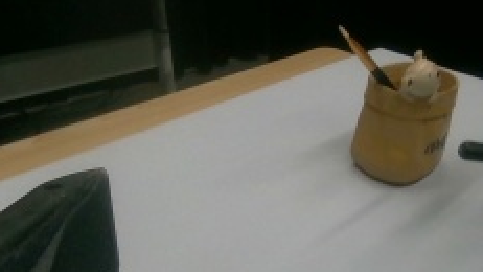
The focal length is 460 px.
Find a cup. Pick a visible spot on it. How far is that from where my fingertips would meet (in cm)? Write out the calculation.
Where the fingertips would meet: at (330, 194), depth ≈ 11.4 cm
Cup: at (402, 126), depth ≈ 34.4 cm
Ahead = object depth − fingertip depth = 34.4 − 11.4 = 23.0 cm
Right of the fingertips ≈ 7.4 cm
Down from the fingertips ≈ -3.6 cm
Total distance = √(ahead² + right² + down²) = √(23.0² + 7.4² + (-3.6)²) = 24.4 cm
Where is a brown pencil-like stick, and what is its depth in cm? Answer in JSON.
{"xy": [356, 47], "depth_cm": 32.8}
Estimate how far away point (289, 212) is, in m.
0.338
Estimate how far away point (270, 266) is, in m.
0.290
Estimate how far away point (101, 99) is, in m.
2.004
